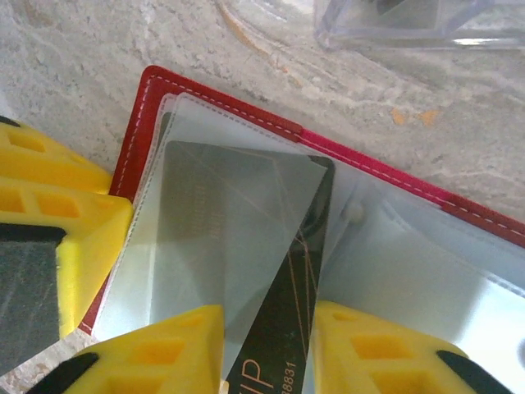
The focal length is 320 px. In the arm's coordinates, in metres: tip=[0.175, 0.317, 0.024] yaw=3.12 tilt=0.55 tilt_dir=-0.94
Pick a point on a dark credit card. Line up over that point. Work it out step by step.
Dark credit card: at (286, 328)
Spot straight below the gripper: (269, 316)
Offset right in the image ≈ 0.005 m
Offset up in the image ≈ -0.003 m
Image right, in the arm's axes = (cos(yaw), sin(yaw)) = (cos(3.12), sin(3.12)) = (-1.000, 0.022)
Image up, in the arm's axes = (-sin(yaw), cos(yaw)) = (-0.022, -1.000)
Move = offset right · image right + offset up · image up = 0.005 · (-1.000, 0.022) + (-0.003) · (-0.022, -1.000) = (-0.005, 0.003) m
Target = tip + move = (0.175, 0.317) + (-0.005, 0.003) = (0.170, 0.320) m
Length of the move = √((-0.005)² + 0.003²) = 0.006 m
Lined up before the move (within 0.02 m)? 0.006 < 0.02, so yes
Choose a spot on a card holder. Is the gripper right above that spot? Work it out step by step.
Card holder: at (131, 156)
Spot straight below the gripper: (269, 316)
Offset right in the image ≈ -0.052 m
Offset up in the image ≈ 0.051 m
Image right, in the arm's axes = (cos(yaw), sin(yaw)) = (cos(3.12), sin(3.12)) = (-1.000, 0.022)
Image up, in the arm's axes = (-sin(yaw), cos(yaw)) = (-0.022, -1.000)
Move = offset right · image right + offset up · image up = -0.052 · (-1.000, 0.022) + 0.051 · (-0.022, -1.000) = (0.051, -0.052) m
Target = tip + move = (0.175, 0.317) + (0.051, -0.052) = (0.226, 0.265) m
Length of the move = √(0.051² + (-0.052)²) = 0.073 m
Lined up (within 0.02 m)? 0.073 ≥ 0.02, so no
